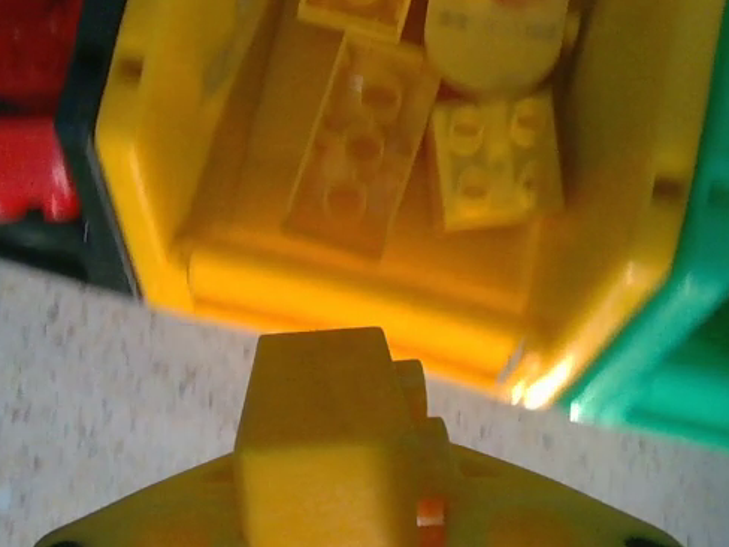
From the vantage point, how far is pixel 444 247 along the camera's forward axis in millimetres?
175

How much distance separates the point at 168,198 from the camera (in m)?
0.142

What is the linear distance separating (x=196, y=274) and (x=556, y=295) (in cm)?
9.4

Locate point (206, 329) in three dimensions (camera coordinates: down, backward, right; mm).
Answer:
(19, -203, -55)

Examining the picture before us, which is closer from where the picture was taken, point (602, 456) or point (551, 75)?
point (551, 75)

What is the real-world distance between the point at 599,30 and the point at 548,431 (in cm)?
12.5

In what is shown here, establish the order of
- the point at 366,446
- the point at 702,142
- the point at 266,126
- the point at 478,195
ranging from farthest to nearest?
1. the point at 266,126
2. the point at 478,195
3. the point at 702,142
4. the point at 366,446

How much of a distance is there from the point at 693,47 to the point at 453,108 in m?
0.059

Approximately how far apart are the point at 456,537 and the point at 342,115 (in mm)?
134

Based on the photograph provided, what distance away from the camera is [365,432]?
0.068m

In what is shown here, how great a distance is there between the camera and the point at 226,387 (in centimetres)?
20.3

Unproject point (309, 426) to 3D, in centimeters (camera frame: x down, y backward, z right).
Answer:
(1.8, -6.9, -0.6)

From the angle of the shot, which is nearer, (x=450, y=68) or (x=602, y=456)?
(x=450, y=68)

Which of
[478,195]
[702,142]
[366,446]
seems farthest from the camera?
[478,195]

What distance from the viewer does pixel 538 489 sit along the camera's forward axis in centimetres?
7.5

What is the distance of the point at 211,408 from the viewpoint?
0.667 ft

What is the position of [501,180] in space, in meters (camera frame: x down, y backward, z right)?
(-0.025, -0.155, 0.036)

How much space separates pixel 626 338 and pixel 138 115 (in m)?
0.119

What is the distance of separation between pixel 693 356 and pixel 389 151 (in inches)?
3.90

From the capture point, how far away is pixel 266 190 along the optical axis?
0.194 m

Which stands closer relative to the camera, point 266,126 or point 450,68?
point 450,68

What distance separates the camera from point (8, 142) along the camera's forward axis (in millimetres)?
135

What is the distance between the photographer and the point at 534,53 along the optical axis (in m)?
0.161
